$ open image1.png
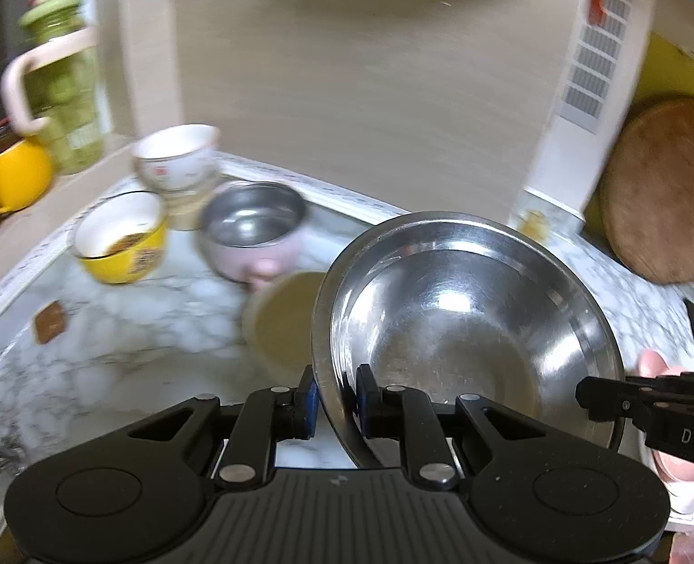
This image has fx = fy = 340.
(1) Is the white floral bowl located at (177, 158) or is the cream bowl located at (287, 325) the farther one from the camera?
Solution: the white floral bowl
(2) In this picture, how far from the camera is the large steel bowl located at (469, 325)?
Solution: 19.5 centimetres
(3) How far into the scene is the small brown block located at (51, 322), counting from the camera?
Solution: 29.5 centimetres
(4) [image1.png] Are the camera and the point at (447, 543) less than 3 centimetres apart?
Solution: no
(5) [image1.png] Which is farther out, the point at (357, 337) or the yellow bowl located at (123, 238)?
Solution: the yellow bowl located at (123, 238)
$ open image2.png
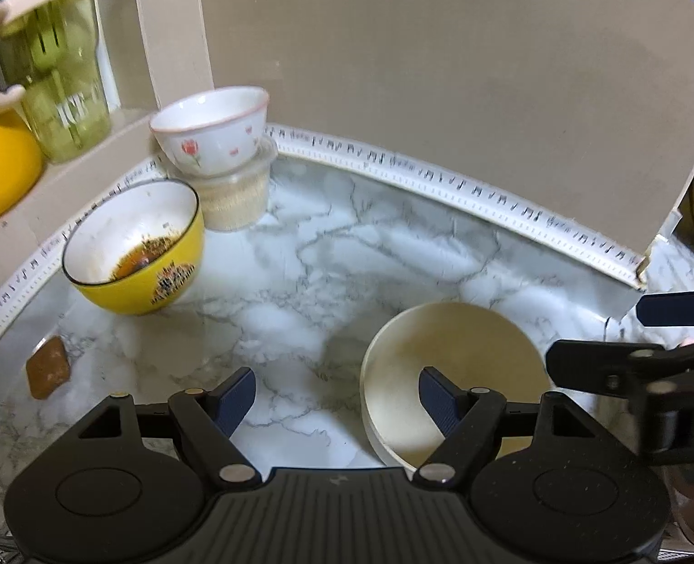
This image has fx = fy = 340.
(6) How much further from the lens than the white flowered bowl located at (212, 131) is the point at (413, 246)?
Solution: 8.8 centimetres
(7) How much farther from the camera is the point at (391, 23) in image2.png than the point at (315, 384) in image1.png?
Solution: 9.2 centimetres
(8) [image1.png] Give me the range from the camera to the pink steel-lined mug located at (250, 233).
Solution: 41.4 centimetres
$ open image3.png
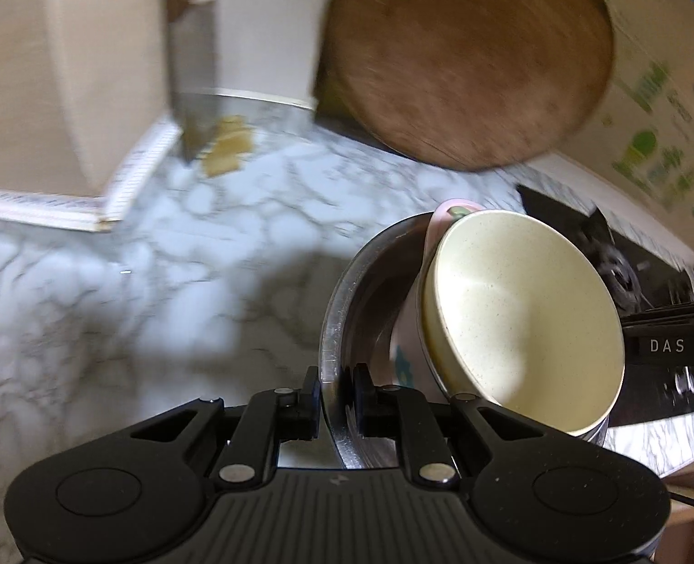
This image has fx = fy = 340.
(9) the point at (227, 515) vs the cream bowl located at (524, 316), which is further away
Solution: the cream bowl located at (524, 316)
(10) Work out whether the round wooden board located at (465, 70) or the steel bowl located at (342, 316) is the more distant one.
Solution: the round wooden board
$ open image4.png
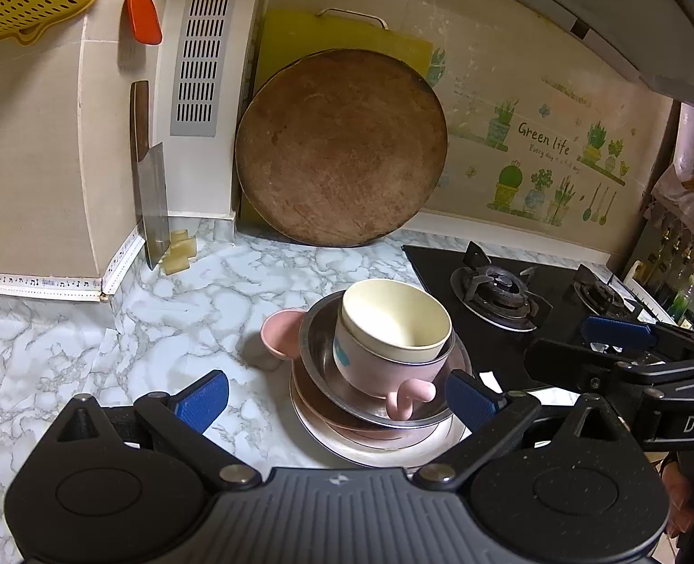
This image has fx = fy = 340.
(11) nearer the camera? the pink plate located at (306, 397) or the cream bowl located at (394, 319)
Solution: the pink plate
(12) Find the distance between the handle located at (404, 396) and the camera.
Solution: 27.6 centimetres
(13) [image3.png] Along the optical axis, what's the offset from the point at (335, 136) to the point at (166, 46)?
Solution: -22.6 centimetres
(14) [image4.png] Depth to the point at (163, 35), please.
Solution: 37.5 centimetres
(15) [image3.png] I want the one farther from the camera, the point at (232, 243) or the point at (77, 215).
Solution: the point at (232, 243)
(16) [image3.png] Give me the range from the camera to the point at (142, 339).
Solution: 24.9 centimetres
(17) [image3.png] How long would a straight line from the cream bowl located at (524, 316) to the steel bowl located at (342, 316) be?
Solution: 10.3 centimetres
